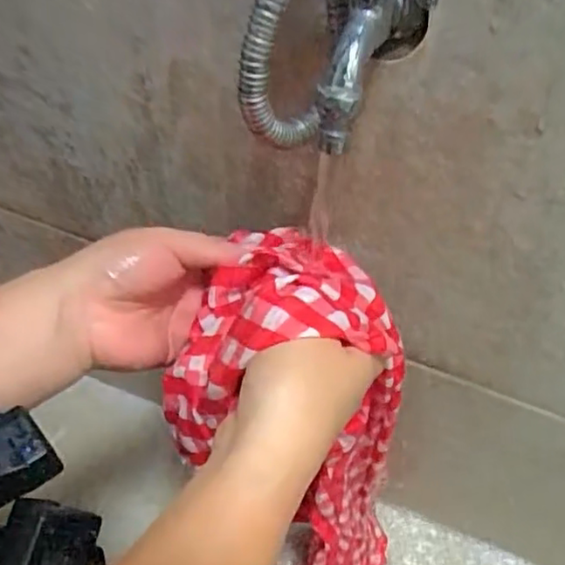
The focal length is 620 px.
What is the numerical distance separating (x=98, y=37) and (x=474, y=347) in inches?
12.91

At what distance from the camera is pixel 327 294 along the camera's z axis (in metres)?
0.308

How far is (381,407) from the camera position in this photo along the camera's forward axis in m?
0.401

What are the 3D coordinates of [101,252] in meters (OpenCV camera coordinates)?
(-0.094, -0.014, 0.341)

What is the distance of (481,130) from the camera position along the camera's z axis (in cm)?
32.7

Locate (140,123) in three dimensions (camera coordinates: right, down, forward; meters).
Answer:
(-0.099, -0.110, 0.465)

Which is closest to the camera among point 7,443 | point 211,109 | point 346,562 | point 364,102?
point 7,443

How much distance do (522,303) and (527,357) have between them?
2.22 inches

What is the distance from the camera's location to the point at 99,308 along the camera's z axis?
32.5cm

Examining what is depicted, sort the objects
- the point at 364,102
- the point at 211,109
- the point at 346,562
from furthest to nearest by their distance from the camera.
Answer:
1. the point at 346,562
2. the point at 211,109
3. the point at 364,102

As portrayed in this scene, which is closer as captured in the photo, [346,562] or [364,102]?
[364,102]

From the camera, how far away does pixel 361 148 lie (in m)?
0.376

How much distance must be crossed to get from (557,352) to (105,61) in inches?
14.08

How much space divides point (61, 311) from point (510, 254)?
0.831 feet

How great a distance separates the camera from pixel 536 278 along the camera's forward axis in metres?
0.373

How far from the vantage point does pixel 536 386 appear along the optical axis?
449 mm

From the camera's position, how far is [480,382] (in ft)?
1.571

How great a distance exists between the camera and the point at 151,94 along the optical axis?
0.441 metres

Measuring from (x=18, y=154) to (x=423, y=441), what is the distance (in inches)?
17.58

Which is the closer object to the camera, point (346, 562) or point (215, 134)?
point (215, 134)

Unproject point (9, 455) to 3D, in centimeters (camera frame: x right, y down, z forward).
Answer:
(-12.0, 7.8, 27.8)
